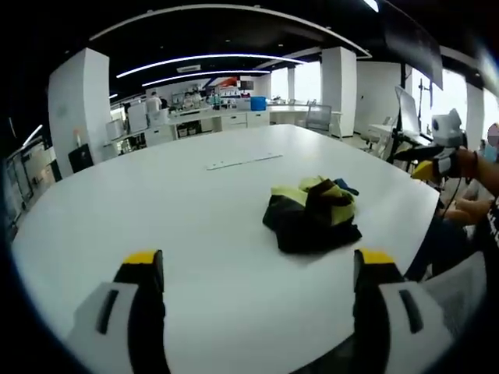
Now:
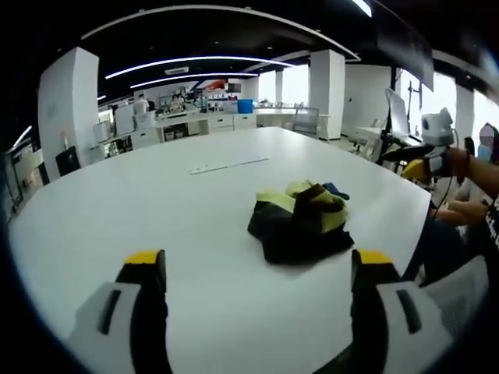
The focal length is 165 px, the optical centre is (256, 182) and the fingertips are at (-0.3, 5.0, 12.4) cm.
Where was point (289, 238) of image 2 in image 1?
[301, 229]
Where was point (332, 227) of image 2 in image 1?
[341, 220]
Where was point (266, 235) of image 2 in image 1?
[279, 228]
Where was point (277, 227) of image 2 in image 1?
[291, 220]
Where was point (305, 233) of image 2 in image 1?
[316, 225]
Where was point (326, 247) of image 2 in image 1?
[335, 239]
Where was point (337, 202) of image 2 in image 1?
[346, 197]
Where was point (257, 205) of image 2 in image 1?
[272, 199]
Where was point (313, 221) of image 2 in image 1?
[324, 214]
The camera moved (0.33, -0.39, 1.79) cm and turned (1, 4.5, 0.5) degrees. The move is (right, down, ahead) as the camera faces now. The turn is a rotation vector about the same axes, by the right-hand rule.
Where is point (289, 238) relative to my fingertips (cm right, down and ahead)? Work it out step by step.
Same point in image 1: (301, 229)
Lens distortion: small
Corrected for the turn = (301, 229) rotated by (-1, -4.5, -0.5) degrees = (288, 231)
Shift in y = 231 - 238 = -7 px, too small to triangulate
Estimated depth ≈ 23.6 cm
Right of the camera ≈ 5.0 cm
Down from the camera ≈ 8.3 cm
From the fingertips = (right, down, depth) - fingertips = (5.0, 8.3, 23.6) - (-0.3, 5.0, 12.4) = (5.3, 3.3, 11.2) cm
If I closed now, would that point be between the fingertips? no
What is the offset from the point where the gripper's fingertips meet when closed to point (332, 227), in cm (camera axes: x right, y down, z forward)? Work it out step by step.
Same point in image 1: (341, 220)
Lens distortion: too large to triangulate
Estimated depth ≈ 24.4 cm
Right of the camera ≈ 12.6 cm
Down from the camera ≈ 7.4 cm
From the fingertips = (right, down, depth) - fingertips = (12.6, 7.4, 24.4) - (-0.3, 5.0, 12.4) = (12.9, 2.4, 12.0) cm
If I closed now, would that point be between the fingertips? no
